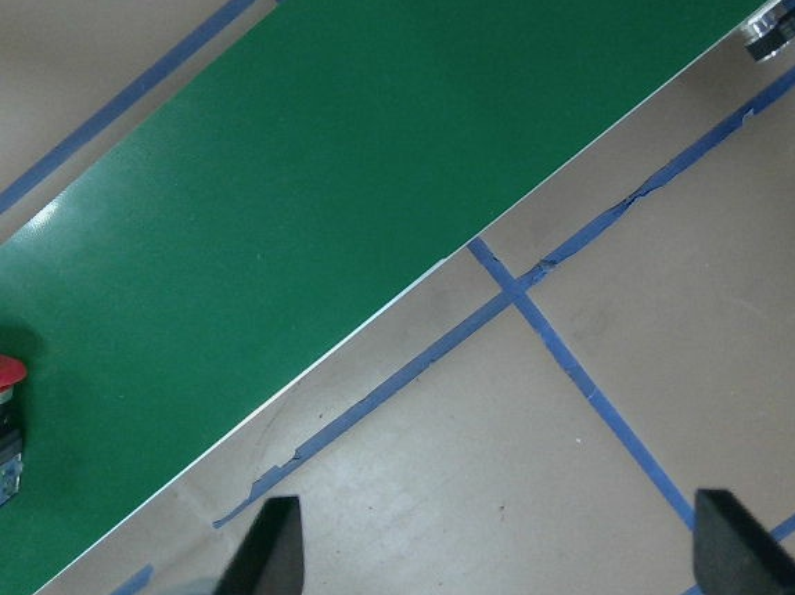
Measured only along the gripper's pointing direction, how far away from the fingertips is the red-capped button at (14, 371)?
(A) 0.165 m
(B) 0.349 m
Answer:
(A)
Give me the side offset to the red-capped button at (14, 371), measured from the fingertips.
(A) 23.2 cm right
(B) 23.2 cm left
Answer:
(B)
